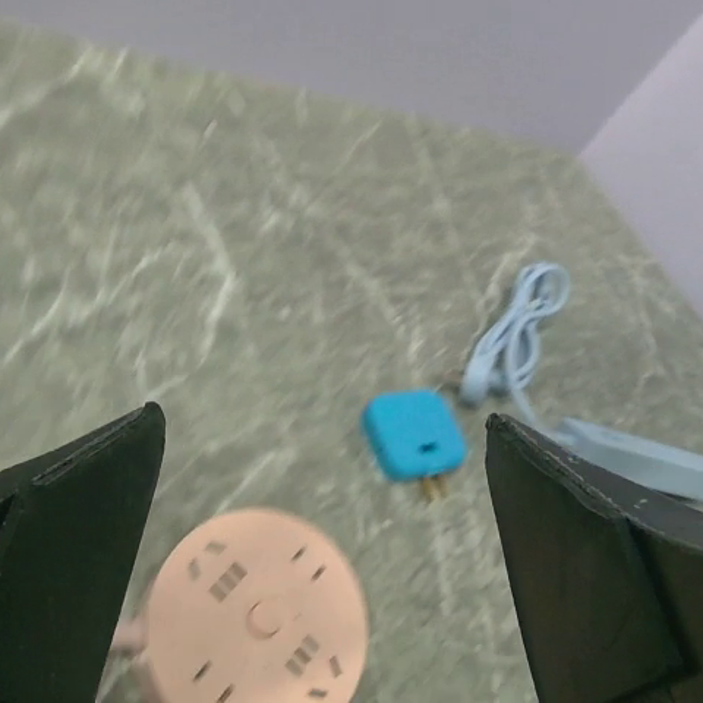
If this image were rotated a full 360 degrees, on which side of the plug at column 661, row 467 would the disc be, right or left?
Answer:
left
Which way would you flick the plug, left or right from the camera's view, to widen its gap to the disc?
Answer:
right
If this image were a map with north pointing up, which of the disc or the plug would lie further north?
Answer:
the plug
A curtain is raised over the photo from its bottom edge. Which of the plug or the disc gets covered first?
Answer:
the disc
